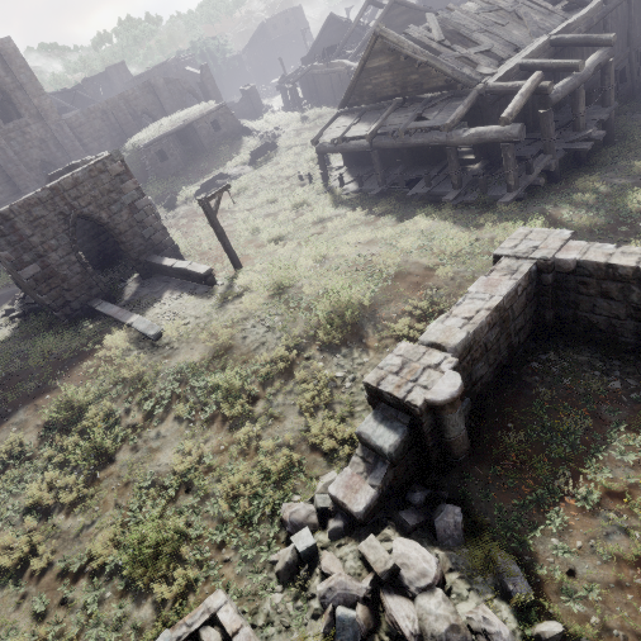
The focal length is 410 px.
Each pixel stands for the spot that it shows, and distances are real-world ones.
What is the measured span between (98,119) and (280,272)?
99.3 feet

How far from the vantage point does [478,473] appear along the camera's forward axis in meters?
7.86

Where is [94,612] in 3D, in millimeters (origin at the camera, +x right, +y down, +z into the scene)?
(-4000, 5140, 7116)

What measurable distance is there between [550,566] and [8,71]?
135 ft

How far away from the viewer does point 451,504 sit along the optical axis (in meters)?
7.07

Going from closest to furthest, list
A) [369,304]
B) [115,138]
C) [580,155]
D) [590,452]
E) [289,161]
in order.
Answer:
[590,452] → [369,304] → [580,155] → [289,161] → [115,138]

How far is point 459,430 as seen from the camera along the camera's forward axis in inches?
298

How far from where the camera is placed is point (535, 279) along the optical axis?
30.6ft

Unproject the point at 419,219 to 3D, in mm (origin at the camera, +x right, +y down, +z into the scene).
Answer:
(3858, -3963, 15957)

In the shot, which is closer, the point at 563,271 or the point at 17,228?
the point at 563,271

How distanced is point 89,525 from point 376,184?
18506mm

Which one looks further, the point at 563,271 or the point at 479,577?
the point at 563,271

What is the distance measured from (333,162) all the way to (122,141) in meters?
21.4

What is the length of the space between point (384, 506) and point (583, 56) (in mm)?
22912

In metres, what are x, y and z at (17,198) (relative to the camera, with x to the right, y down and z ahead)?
(-23.74, -9.58, 30.30)

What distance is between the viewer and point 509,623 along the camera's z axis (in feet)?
19.3

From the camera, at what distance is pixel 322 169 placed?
2319cm

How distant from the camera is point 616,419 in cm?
812

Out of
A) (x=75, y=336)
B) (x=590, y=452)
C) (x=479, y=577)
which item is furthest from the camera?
(x=75, y=336)

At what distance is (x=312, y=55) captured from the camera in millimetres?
41825

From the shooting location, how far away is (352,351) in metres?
11.4

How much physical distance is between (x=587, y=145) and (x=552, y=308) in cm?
1005

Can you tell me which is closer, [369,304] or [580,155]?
[369,304]
